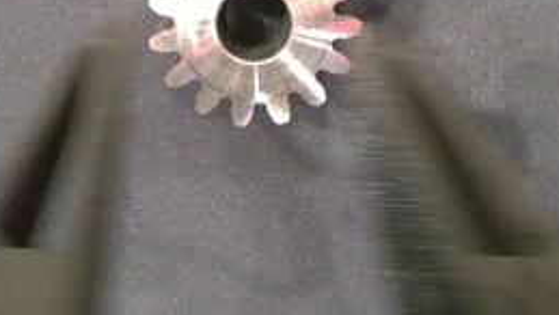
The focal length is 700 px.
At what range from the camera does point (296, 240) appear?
0.18m

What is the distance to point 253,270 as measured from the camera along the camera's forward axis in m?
0.18

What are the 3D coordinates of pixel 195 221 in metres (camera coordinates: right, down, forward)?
(-0.022, 0.016, 0.178)

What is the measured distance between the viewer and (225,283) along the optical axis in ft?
0.60

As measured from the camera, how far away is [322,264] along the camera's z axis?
18.4cm

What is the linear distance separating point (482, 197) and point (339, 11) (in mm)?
79

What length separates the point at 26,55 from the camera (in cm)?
16.0

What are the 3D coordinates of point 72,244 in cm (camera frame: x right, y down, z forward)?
(-2.3, 1.0, 7.7)

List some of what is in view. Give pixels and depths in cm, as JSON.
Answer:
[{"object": "small silver toothed gear", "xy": [255, 20], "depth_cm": 14.8}]

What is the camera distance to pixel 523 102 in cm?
17.4

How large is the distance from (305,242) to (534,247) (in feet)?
0.32

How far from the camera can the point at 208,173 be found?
17.4cm

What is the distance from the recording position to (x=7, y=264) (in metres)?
0.07

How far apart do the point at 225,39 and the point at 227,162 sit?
3.9cm
